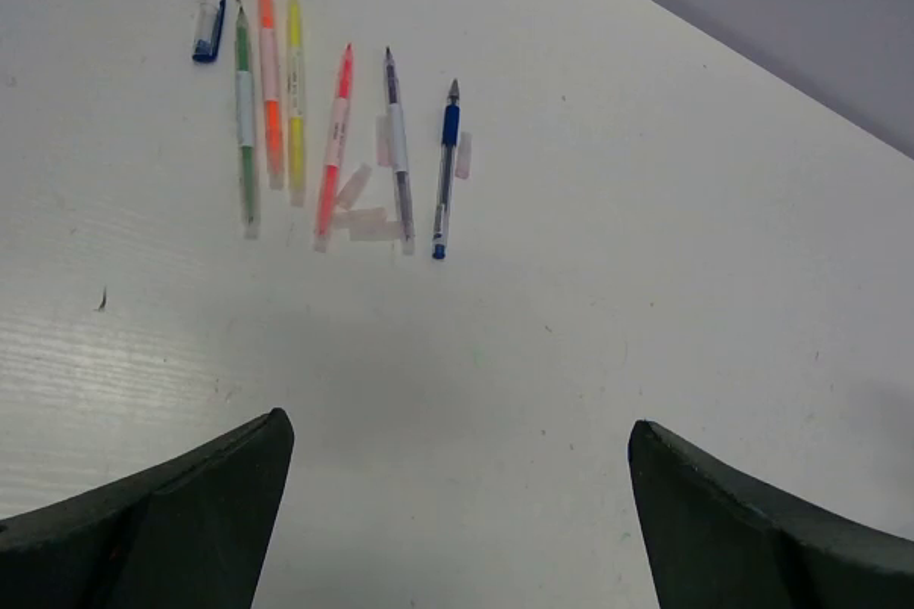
- Give the lateral move that would center the gripper on the red pen at pixel (x=341, y=102). Measure in cm.
- 8.9 cm to the left
- Based on this wrist cam shot, is the yellow pen at pixel (x=294, y=26) left of where the TCP is now? Return a boolean.
- true
- Check whether the blue pen at pixel (x=449, y=135) sits less than 76 cm away from the jaw tips. Return a boolean.
- true
- The red pen at pixel (x=341, y=102): still ahead of the fingertips after they advance 10 cm in the direction they face? Return a boolean.
- true
